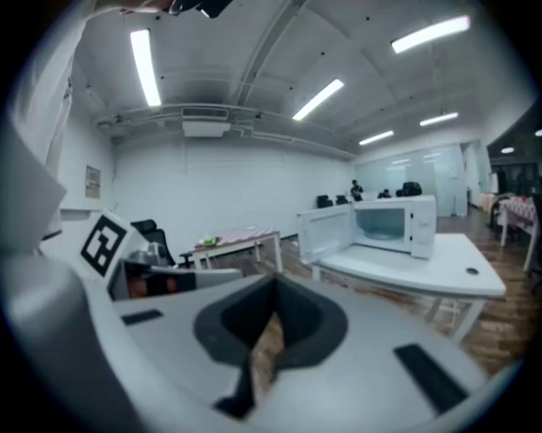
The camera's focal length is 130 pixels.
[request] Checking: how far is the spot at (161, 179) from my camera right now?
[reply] 226.5cm
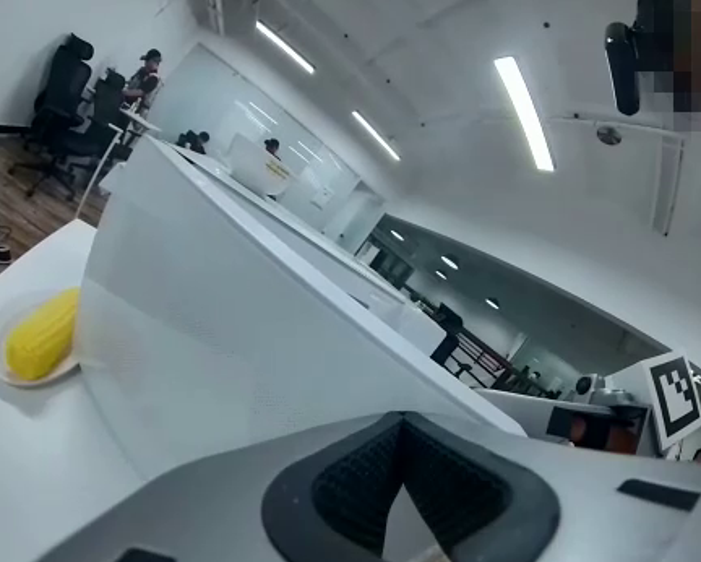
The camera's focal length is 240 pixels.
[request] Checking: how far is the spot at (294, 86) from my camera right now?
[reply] 432.9cm
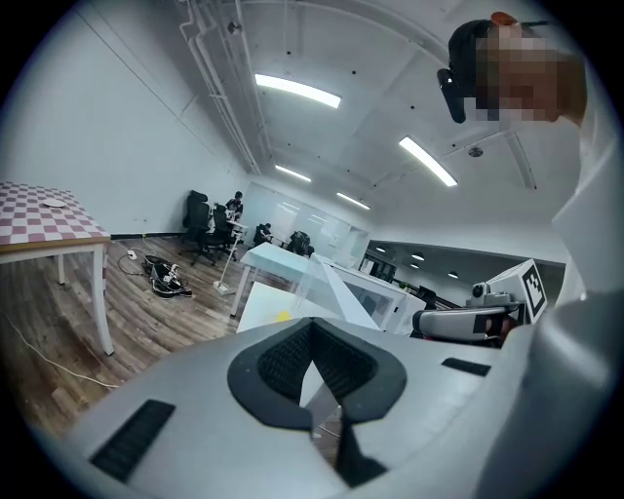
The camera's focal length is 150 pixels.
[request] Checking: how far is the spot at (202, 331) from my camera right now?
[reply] 100.7cm
